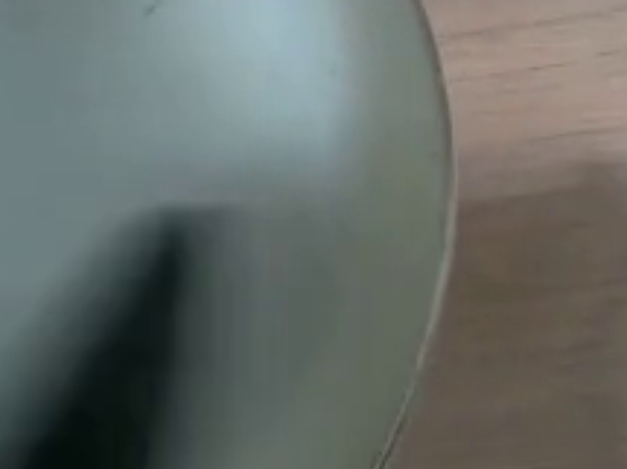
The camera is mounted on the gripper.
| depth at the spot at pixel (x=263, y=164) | 0.14 metres |
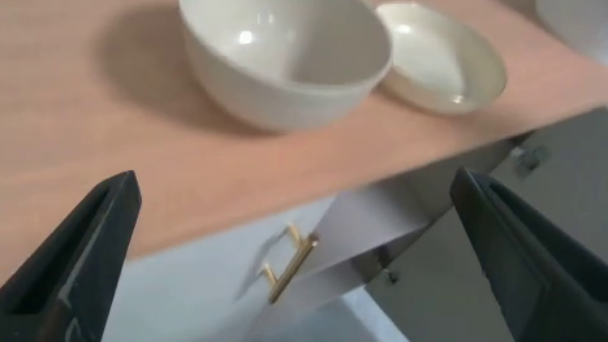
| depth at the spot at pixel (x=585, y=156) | 0.58 metres |
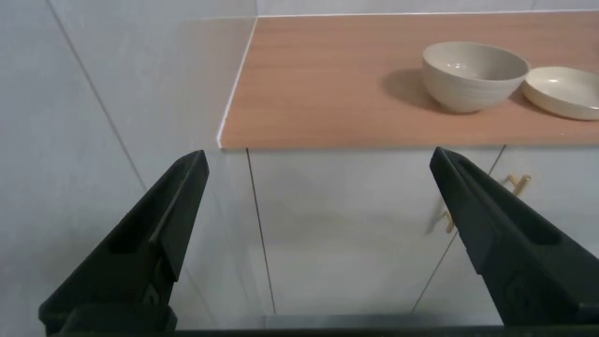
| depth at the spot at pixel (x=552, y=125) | 0.43 metres |
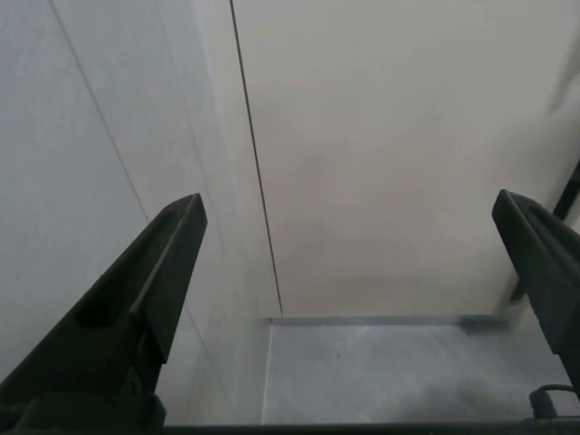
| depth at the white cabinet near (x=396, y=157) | 0.46 metres |
